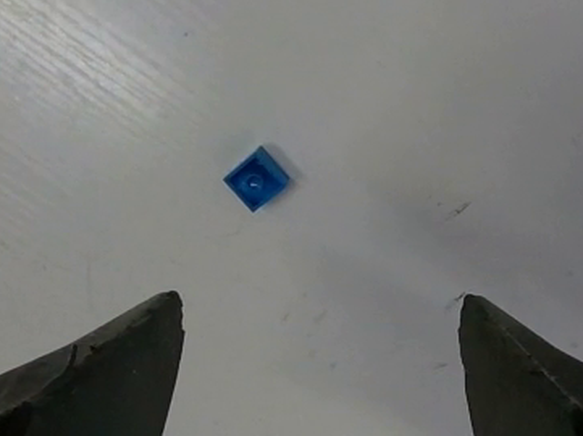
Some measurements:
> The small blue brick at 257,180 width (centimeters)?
Roughly 1.8 centimeters
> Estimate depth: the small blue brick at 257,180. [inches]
Roughly 8.7 inches
